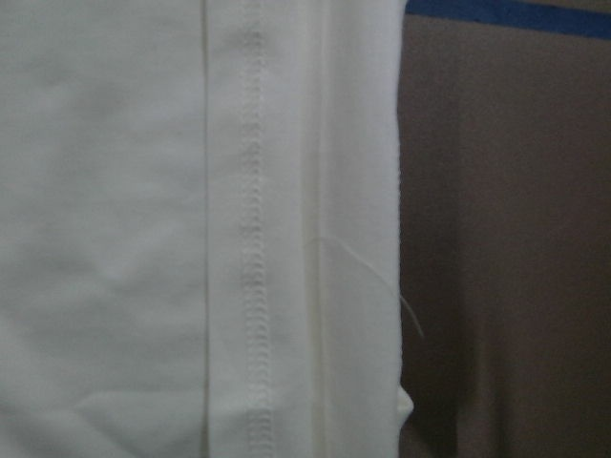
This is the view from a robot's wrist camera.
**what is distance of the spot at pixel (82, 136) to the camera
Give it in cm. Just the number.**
14.1

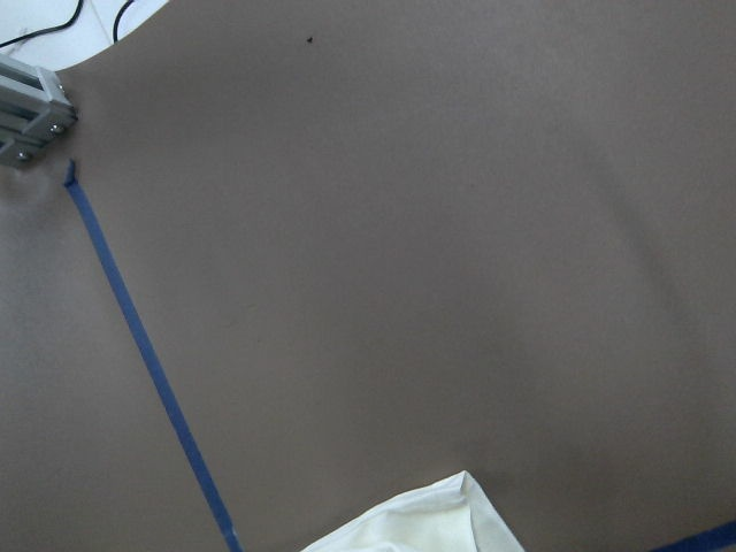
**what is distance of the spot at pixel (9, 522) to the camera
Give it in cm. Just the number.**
37.2

